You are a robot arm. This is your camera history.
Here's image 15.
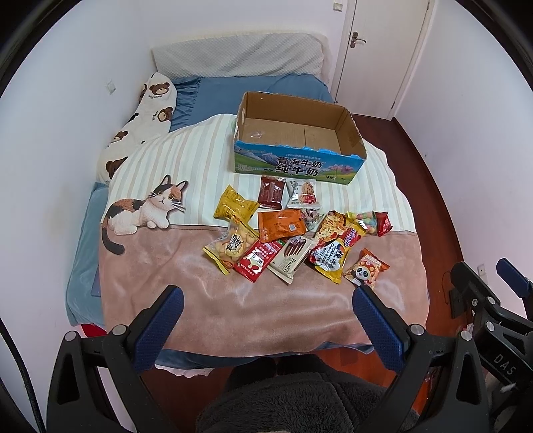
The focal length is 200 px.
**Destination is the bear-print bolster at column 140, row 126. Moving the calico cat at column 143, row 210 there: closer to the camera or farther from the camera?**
farther

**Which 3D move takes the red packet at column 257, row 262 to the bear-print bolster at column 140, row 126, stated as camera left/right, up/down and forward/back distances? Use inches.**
32.0 inches to the left / 28.6 inches up / 22.9 inches forward

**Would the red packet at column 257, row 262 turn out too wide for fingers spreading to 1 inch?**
yes

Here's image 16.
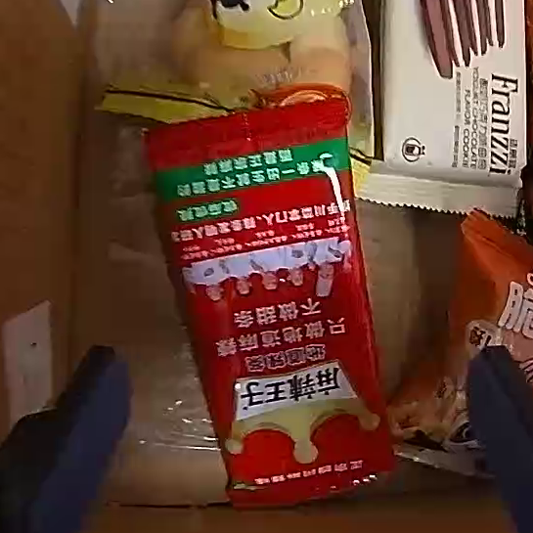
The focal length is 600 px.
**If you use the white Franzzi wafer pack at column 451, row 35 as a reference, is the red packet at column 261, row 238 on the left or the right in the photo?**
left

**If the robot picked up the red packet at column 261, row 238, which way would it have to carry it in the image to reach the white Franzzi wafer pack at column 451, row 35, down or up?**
up

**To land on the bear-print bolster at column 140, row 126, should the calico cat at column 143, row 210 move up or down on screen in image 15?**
up

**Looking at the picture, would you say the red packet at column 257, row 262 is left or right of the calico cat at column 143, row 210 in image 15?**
right

